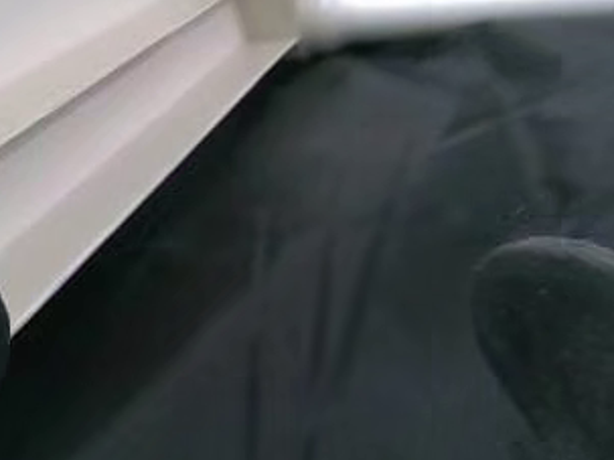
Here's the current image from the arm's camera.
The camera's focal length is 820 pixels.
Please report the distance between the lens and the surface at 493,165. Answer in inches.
Around 12.4in.
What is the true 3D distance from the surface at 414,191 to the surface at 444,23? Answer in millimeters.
Approximately 261mm.
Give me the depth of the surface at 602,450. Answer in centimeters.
The depth is 8.3cm.
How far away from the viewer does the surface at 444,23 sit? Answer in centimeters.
Looks like 52.9cm.
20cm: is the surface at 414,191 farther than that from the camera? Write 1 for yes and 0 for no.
1
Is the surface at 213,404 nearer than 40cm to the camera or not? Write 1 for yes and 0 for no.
1
